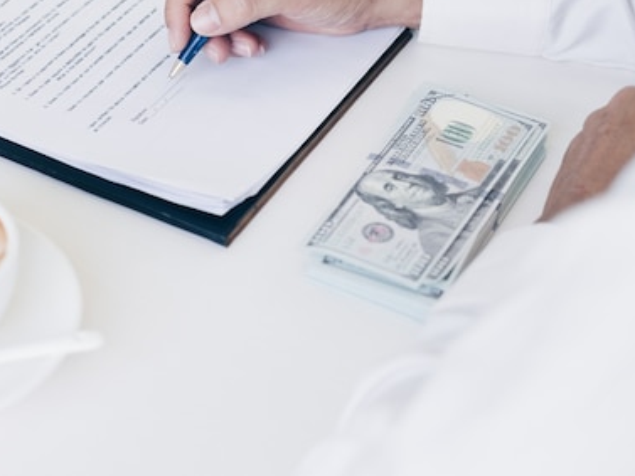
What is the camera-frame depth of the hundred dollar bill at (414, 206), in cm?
78.3
